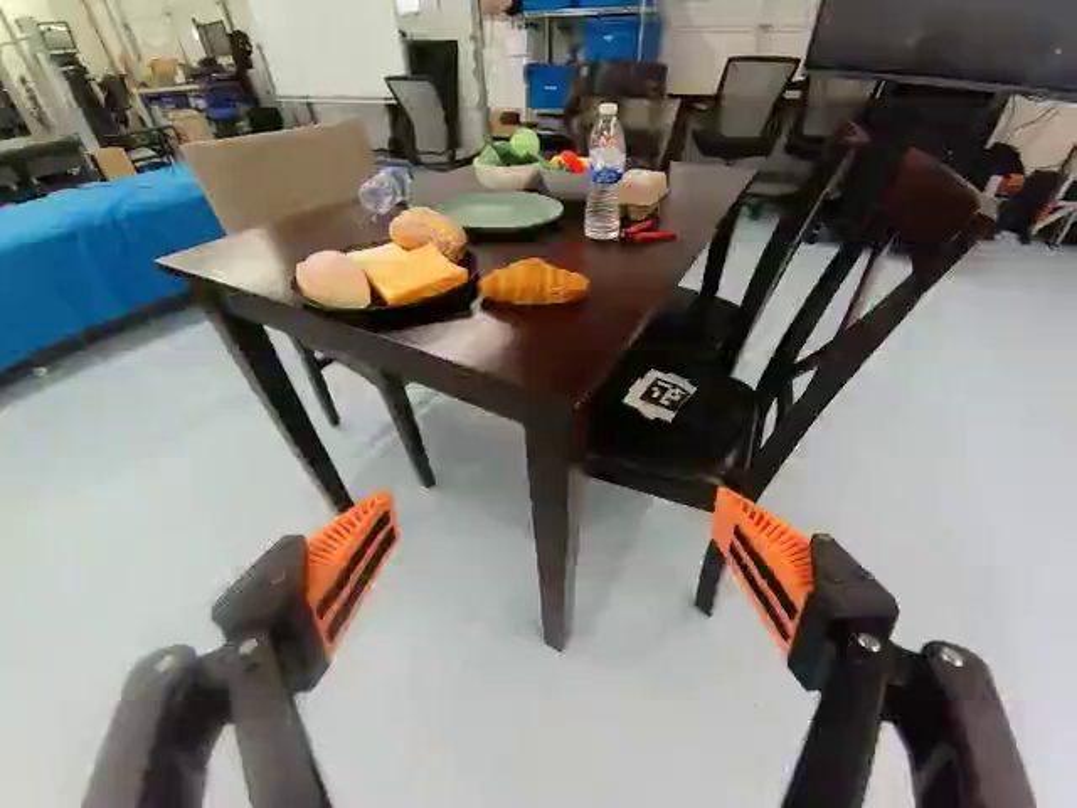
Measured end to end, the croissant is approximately 14.2 cm.
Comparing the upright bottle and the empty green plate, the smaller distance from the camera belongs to the upright bottle.
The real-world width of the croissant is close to 6.0 cm.
